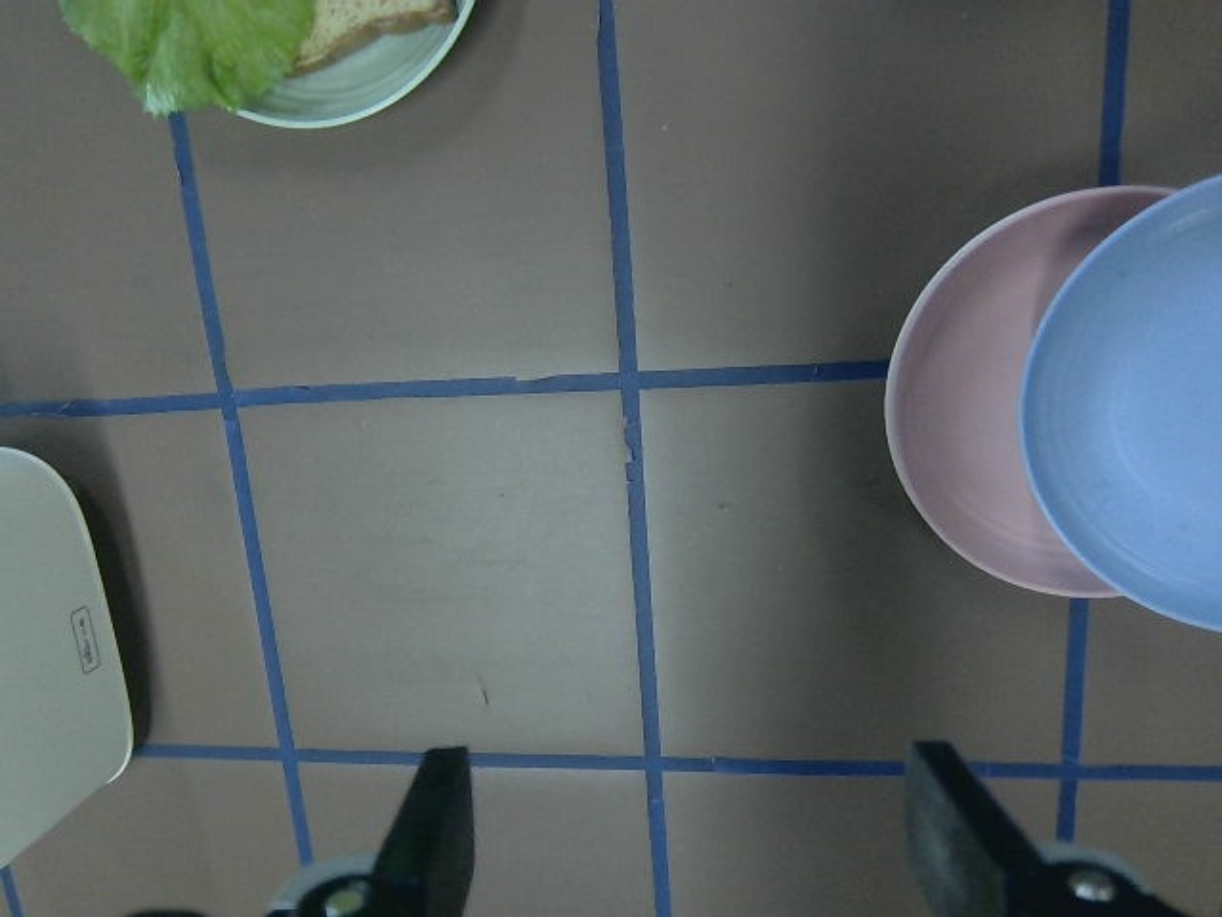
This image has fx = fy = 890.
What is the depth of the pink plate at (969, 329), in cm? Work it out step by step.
Real size ≈ 18.2 cm
Opposite edges: (990, 571), (1040, 202)
Apparent size = sqrt((1040 - 990)^2 + (571 - 202)^2) = 372 px
Distance from the camera = focal length * real size / apparent size = 890 * 18.2 / 372 = 43.5 cm
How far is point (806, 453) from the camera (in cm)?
48.5
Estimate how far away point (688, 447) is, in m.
0.493
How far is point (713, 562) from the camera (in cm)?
50.7
